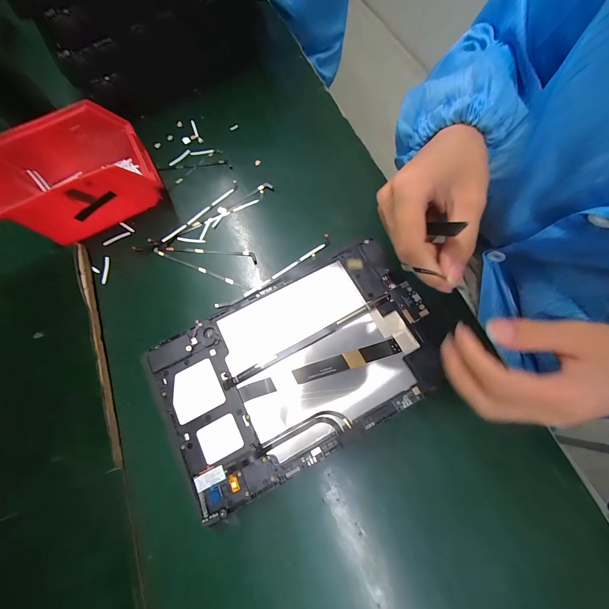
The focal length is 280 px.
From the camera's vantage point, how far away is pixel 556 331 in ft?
0.585

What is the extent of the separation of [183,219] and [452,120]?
281mm

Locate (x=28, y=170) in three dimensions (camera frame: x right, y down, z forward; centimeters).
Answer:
(-32.0, -15.6, 32.0)

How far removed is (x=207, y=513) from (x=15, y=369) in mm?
236

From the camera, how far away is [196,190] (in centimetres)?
33.8

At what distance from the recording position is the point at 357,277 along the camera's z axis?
26.0cm

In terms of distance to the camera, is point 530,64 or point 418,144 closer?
point 418,144

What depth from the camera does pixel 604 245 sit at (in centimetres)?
22.1

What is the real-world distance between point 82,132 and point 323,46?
0.662 meters

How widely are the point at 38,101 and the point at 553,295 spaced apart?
66.2 cm

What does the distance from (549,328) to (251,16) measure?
0.620 meters

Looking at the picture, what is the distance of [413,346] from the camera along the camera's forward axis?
0.790 ft

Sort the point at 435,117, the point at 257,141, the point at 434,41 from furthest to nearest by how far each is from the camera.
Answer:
the point at 434,41 → the point at 257,141 → the point at 435,117

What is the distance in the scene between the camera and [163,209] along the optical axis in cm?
33.3

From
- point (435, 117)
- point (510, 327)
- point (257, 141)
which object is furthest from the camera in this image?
point (257, 141)

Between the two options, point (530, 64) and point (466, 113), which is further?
point (530, 64)

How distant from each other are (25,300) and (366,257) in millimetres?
347

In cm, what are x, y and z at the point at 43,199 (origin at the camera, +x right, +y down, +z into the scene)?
(-24.8, -9.9, 26.2)

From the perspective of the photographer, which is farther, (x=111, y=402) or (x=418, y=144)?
(x=111, y=402)

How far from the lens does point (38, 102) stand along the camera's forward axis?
0.362 m

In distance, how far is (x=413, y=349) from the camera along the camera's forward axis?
240 mm

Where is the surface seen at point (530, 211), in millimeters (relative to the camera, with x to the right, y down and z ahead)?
(210, -86, 257)

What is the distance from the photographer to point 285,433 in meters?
0.224
